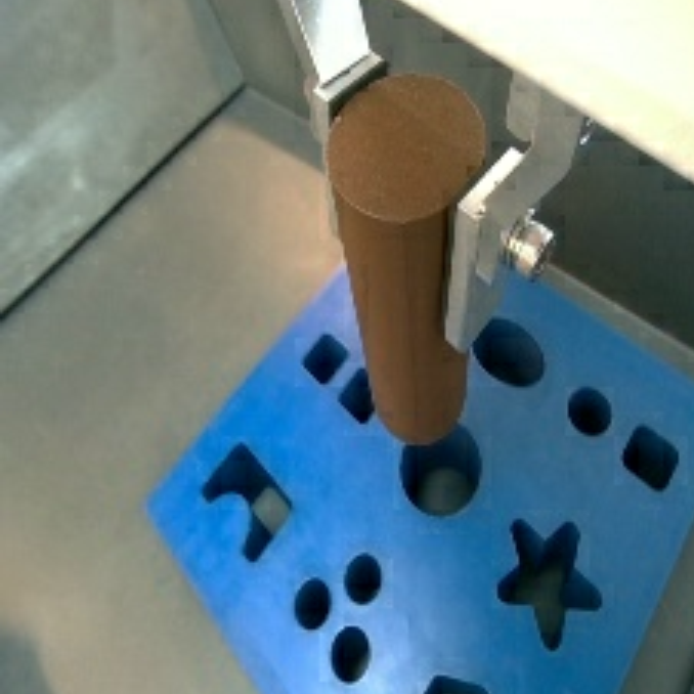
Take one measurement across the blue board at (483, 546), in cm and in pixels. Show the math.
Physical span ≈ 24.2 cm
Edge pixels: (210, 425), (648, 619)
Span in pixels = √((648 - 210)² + (619 - 425)²) = 479 px
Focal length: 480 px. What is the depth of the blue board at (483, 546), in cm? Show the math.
Depth = focal length × physical span / span in pixels = 480 × 24.2 / 479 = 24.3 cm
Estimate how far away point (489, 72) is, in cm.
33.0
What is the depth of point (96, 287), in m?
0.43
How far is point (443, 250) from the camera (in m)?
0.12
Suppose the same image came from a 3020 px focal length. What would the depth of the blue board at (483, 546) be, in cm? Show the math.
Depth = focal length × physical span / span in pixels = 3020 × 24.2 / 479 = 152.6 cm
